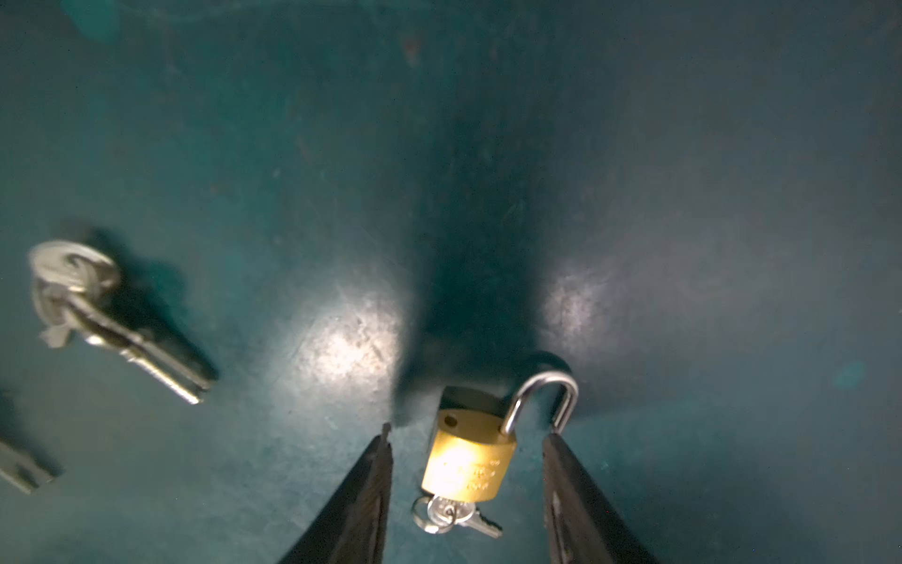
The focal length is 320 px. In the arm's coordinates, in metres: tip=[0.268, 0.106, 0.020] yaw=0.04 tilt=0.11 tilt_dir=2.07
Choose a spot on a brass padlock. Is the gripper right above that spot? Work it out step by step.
Brass padlock: at (474, 437)
Where the gripper would land: (464, 453)
Offset right in the image ≈ 0.003 m
Offset up in the image ≈ 0.005 m
Image right, in the arm's axes = (cos(yaw), sin(yaw)) = (cos(0.04), sin(0.04)) = (0.999, 0.040)
Image up, in the arm's axes = (-sin(yaw), cos(yaw)) = (-0.040, 0.999)
Move = offset right × image right + offset up × image up = 0.003 × (0.999, 0.040) + 0.005 × (-0.040, 0.999) = (0.003, 0.005) m
New position = tip + move = (0.268, 0.106) + (0.003, 0.005) = (0.271, 0.111) m
Distance to move = √(0.003² + 0.005²) = 0.006 m
Lined up (within 0.02 m)? 0.006 < 0.02, so yes
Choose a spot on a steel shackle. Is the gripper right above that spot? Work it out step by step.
Steel shackle: at (552, 377)
Where the gripper would land: (464, 453)
Offset right in the image ≈ 0.026 m
Offset up in the image ≈ 0.021 m
Image right, in the arm's axes = (cos(yaw), sin(yaw)) = (cos(0.04), sin(0.04)) = (0.999, 0.040)
Image up, in the arm's axes = (-sin(yaw), cos(yaw)) = (-0.040, 0.999)
Move = offset right × image right + offset up × image up = 0.026 × (0.999, 0.040) + 0.021 × (-0.040, 0.999) = (0.025, 0.022) m
New position = tip + move = (0.268, 0.106) + (0.025, 0.022) = (0.293, 0.128) m
Distance to move = √(0.025² + 0.022²) = 0.033 m
Lined up (within 0.02 m)? 0.033 ≥ 0.02, so no
